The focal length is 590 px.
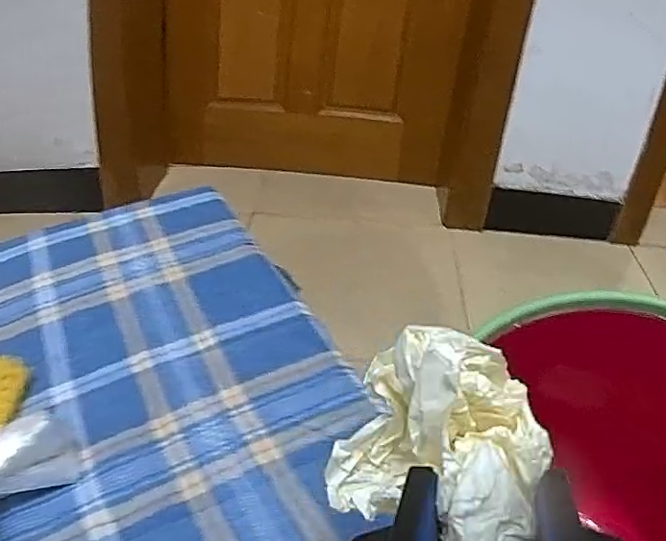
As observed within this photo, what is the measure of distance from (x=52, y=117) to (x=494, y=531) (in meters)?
1.530

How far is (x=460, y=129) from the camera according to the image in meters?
1.387

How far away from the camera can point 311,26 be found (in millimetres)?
1424

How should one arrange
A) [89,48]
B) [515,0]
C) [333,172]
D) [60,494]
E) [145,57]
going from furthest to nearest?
[333,172]
[145,57]
[89,48]
[515,0]
[60,494]

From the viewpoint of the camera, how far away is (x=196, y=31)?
145.4 cm

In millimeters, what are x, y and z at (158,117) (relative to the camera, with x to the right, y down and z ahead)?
(-490, -412, 1528)

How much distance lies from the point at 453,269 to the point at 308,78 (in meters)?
0.638

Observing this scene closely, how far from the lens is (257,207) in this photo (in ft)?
4.920

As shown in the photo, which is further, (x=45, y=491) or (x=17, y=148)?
(x=17, y=148)

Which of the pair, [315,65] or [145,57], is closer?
[145,57]

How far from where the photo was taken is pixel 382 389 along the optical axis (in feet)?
0.444

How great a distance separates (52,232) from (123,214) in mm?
58

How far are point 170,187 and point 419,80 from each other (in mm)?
719

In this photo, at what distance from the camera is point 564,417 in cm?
44.3

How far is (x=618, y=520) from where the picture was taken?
18.20 inches

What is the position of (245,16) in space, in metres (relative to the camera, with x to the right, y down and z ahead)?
(-0.256, -0.647, 1.424)

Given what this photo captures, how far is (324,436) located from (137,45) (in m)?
1.318

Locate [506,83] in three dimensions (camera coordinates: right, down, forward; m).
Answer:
(0.365, -0.424, 1.228)

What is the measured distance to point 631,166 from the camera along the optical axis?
132.6cm

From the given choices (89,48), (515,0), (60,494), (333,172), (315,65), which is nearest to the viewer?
(60,494)

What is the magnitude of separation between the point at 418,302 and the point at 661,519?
0.832 metres

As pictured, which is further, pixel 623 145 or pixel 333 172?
pixel 333 172

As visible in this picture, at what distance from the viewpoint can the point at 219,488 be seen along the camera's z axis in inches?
9.69
